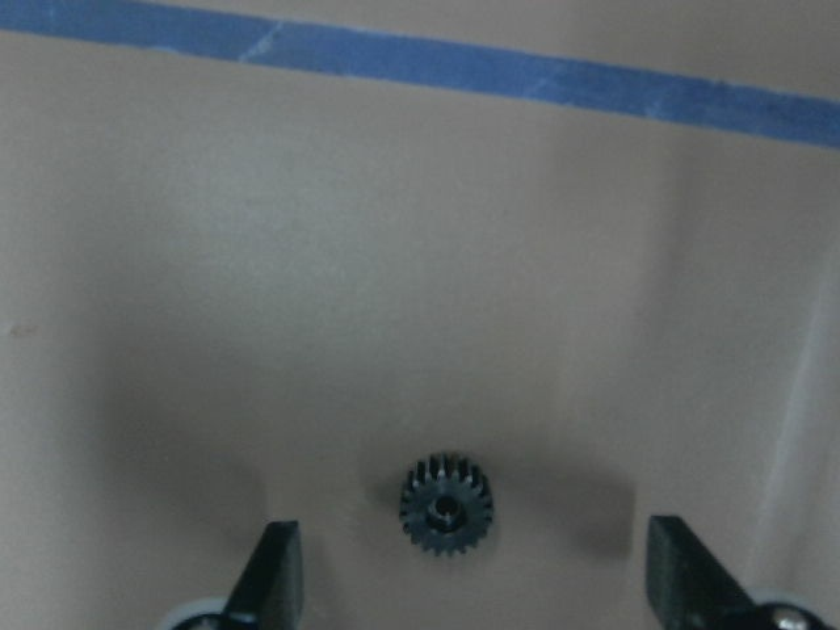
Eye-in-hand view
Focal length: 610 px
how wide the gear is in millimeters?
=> Best guess: 22 millimeters.
